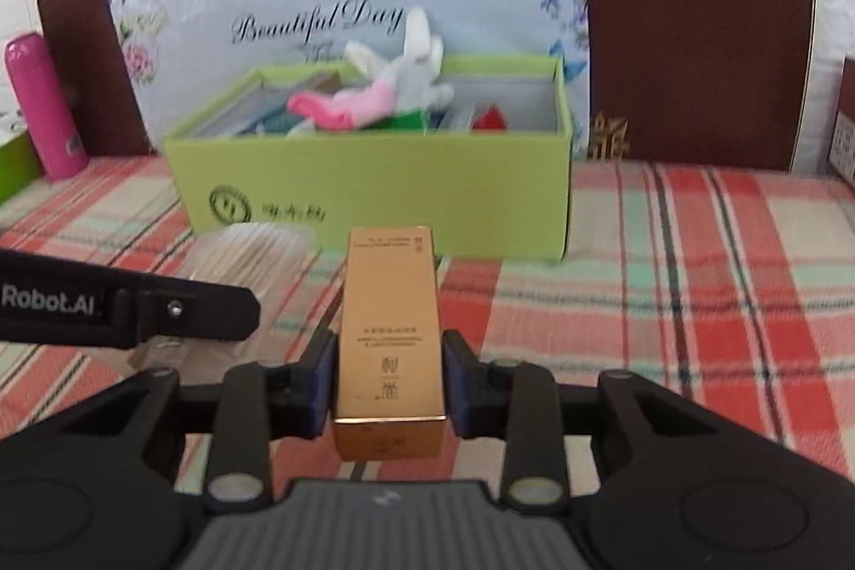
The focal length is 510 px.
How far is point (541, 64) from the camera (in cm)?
39.0
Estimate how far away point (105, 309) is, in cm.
9.6
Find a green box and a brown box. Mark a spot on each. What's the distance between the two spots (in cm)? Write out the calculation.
Green box: at (492, 195), depth ≈ 29.4 cm
Brown box: at (389, 412), depth ≈ 11.5 cm
Offset in the image plane ≈ 8.5 cm
Depth offset = 29.4 − 11.5 = 17.9 cm
Total distance = √(offset in the image plane² + depth offset²) = √(8.5² + 17.9²) = 19.8 cm
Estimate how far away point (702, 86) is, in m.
0.361
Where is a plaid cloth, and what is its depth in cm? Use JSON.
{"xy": [760, 297], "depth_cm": 25.0}
